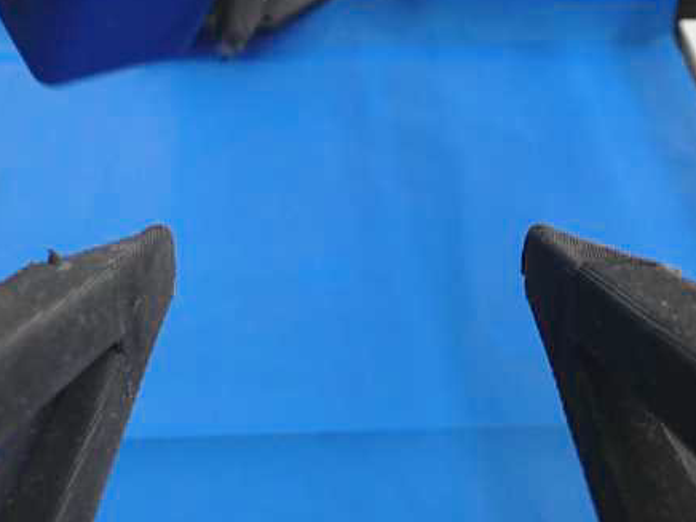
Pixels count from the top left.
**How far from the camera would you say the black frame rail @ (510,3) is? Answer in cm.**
64.8 cm.

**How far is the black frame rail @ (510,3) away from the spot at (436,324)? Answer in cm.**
25.1 cm.

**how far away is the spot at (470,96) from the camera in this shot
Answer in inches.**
24.3 in.

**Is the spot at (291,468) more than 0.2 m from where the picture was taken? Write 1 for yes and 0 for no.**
1

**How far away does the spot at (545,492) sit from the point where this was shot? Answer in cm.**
45.2 cm.

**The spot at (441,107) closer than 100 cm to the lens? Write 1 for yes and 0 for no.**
1

